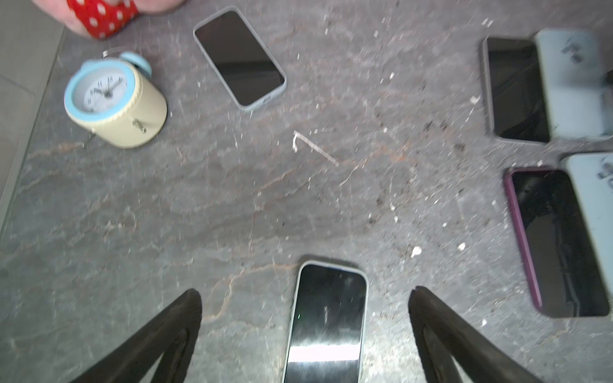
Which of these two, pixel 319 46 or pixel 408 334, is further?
pixel 319 46

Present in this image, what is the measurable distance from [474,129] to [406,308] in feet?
0.740

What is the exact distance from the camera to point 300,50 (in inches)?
12.16

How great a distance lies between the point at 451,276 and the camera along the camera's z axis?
234 mm

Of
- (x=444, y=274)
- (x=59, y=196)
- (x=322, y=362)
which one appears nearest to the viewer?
(x=322, y=362)

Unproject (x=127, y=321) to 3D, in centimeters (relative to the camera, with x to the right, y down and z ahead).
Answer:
(-18.9, 13.9, 22.6)

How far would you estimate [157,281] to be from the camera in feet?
0.773

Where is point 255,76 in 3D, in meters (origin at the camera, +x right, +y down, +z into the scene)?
(-0.067, -0.131, 0.287)

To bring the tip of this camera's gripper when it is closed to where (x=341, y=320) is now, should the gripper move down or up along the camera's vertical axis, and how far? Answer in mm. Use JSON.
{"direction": "down", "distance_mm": 82}

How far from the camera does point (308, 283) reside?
0.743ft

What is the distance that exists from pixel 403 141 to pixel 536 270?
19.0 cm

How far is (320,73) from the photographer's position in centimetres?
29.9

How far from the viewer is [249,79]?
11.27 inches

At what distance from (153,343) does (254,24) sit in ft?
1.218

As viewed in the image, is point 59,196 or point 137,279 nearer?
point 137,279

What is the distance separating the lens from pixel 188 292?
0.088 metres

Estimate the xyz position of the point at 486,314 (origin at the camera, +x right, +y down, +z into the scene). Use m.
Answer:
(0.189, 0.131, 0.225)

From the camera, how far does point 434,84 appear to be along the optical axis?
0.294 metres

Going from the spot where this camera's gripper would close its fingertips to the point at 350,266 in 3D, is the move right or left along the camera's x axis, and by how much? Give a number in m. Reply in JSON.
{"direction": "right", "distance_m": 0.049}

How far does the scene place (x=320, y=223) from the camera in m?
0.249

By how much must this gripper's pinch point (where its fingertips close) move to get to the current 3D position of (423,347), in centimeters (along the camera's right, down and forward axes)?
(4.8, 1.1, -0.8)

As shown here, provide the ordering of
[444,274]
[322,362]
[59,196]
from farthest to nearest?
[59,196]
[444,274]
[322,362]

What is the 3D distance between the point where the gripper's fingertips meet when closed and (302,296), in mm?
143

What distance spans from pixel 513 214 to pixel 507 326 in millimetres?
113

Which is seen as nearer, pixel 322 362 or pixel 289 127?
pixel 322 362

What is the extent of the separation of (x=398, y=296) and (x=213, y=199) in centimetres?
23.3

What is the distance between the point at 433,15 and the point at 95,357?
0.582 meters
